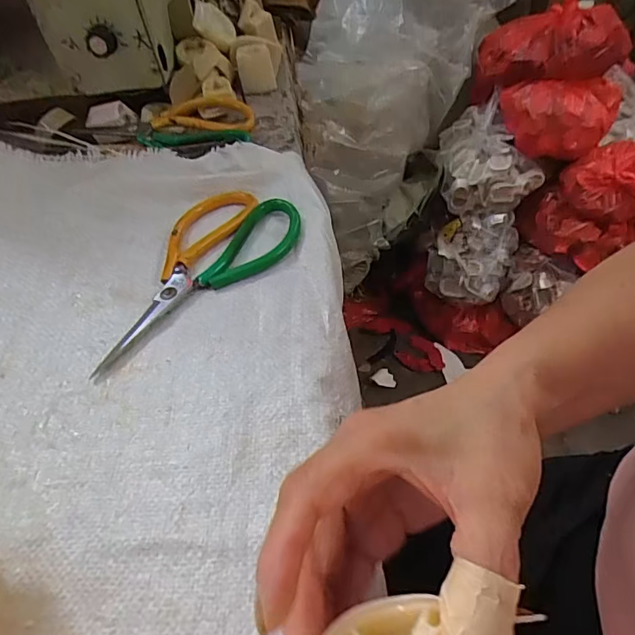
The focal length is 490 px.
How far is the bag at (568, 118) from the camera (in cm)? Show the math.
Opposite edges: (499, 106), (620, 106)
Real size across the view: about 24.0 cm
Size in the image = 620 - 499 = 121 px
Depth = focal length * real size / size in the image = 490 * 24.0 / 121 = 97.2 cm
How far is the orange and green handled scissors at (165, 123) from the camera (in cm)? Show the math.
Opposite edges: (71, 133), (254, 117)
Real size across the view: about 18.4 cm
Size in the image = sqrt((254 - 71)^2 + (133 - 117)^2) = 184 px
Depth = focal length * real size / size in the image = 490 * 18.4 / 184 = 49.0 cm
